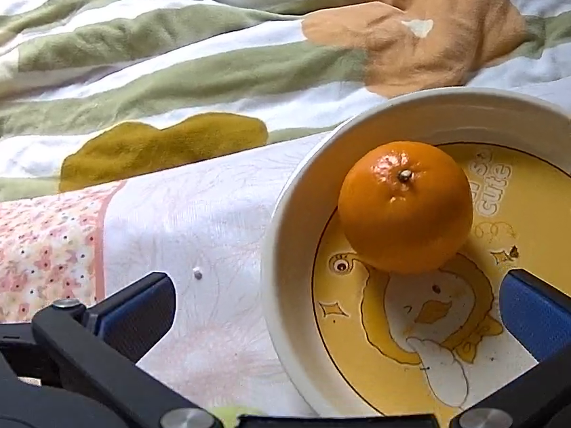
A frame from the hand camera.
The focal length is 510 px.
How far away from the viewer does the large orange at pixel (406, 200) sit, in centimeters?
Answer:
I'd estimate 20.7 cm.
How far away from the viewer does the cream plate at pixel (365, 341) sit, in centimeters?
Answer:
I'd estimate 21.9 cm.
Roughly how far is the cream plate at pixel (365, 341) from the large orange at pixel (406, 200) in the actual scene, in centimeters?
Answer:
About 6.8 cm apart.
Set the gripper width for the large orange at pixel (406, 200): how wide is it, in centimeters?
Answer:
Maybe 5.8 cm.
